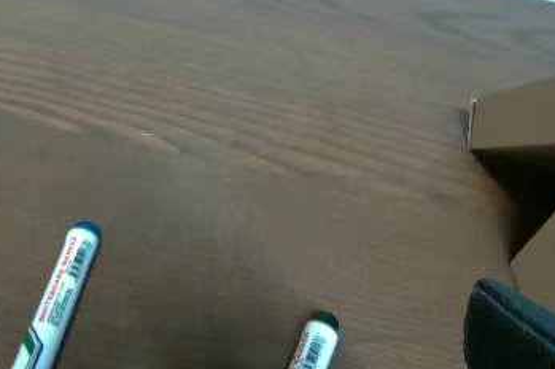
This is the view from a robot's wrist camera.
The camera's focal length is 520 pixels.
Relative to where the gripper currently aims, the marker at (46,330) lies 73 millimetres to the left and 102 millimetres down.
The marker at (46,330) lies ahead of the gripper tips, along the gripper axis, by 85 millimetres.
